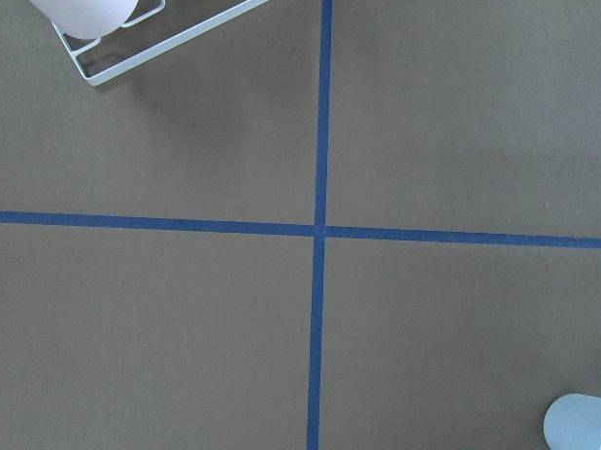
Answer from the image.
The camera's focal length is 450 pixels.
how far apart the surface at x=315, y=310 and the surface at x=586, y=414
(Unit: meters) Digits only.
0.232

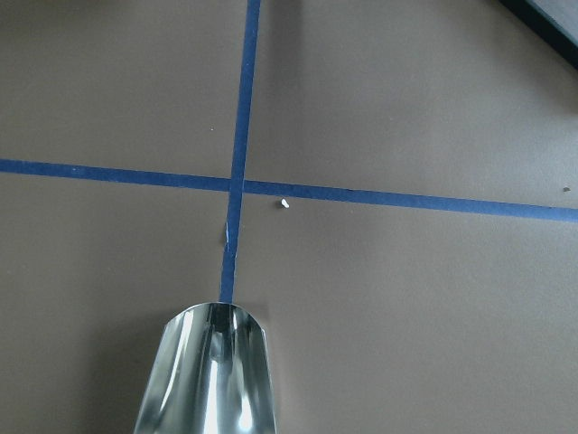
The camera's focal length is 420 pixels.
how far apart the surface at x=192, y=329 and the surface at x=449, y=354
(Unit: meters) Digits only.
0.197

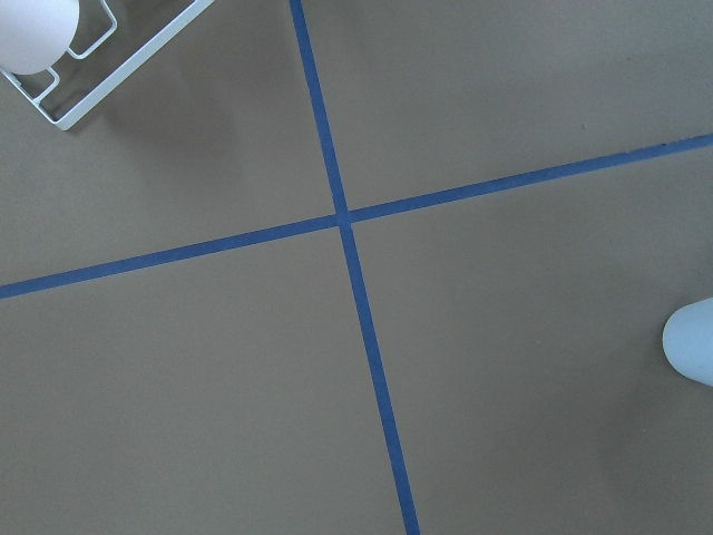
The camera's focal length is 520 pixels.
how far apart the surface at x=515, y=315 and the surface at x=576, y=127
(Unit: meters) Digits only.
0.161

